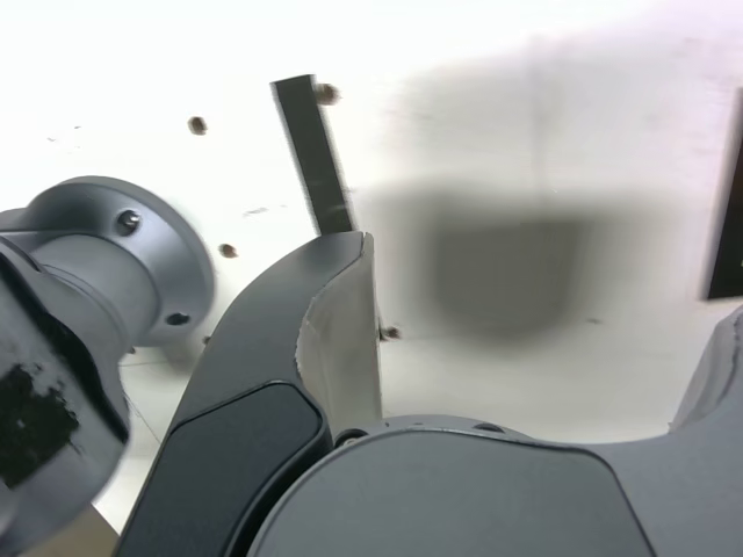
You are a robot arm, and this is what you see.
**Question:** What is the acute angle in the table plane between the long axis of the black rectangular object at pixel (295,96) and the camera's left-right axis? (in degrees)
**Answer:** 77 degrees.

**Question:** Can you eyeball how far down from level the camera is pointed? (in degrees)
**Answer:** 57 degrees.

